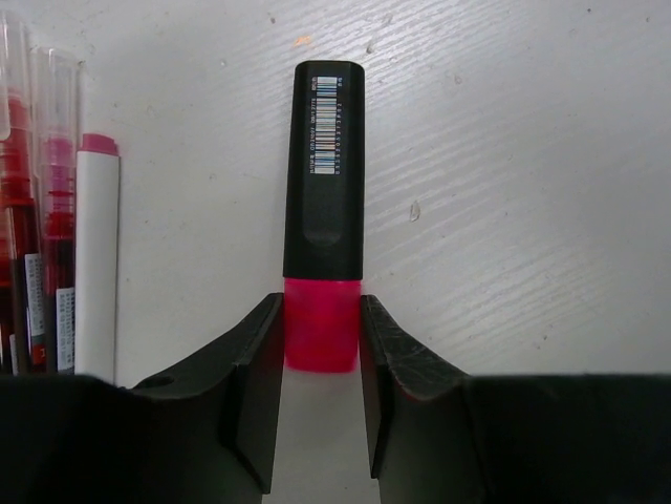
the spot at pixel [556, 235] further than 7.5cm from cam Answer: Yes.
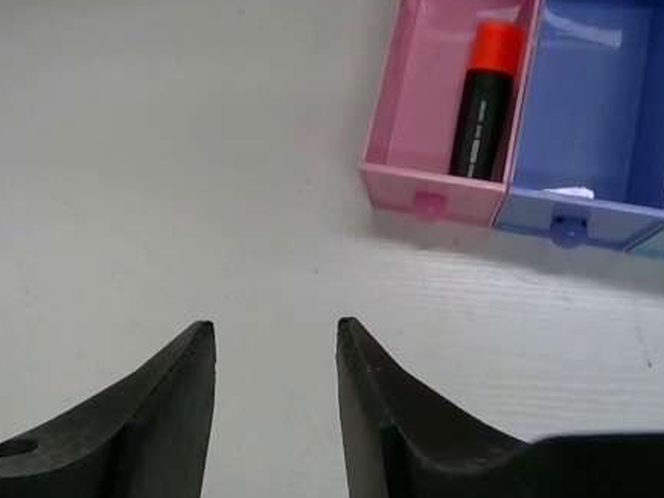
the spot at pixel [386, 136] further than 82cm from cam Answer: No.
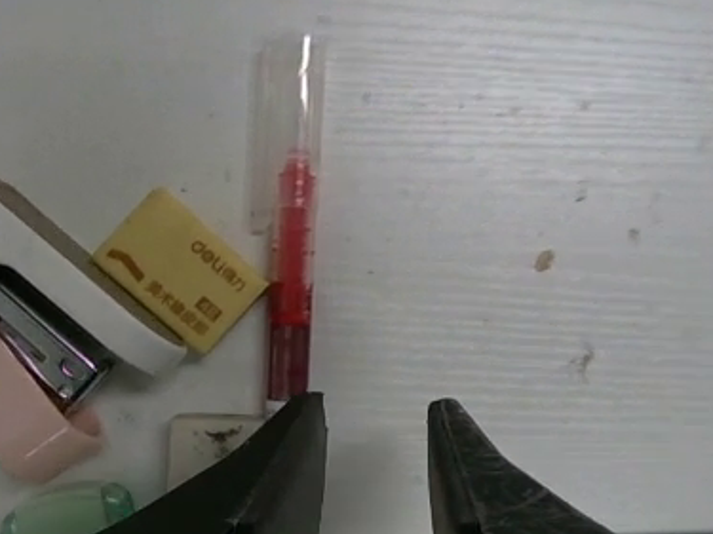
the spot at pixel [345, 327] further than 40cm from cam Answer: No.
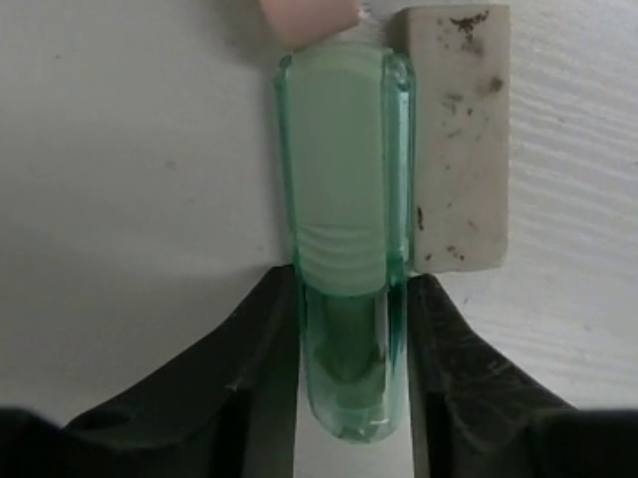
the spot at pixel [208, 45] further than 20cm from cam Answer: No.
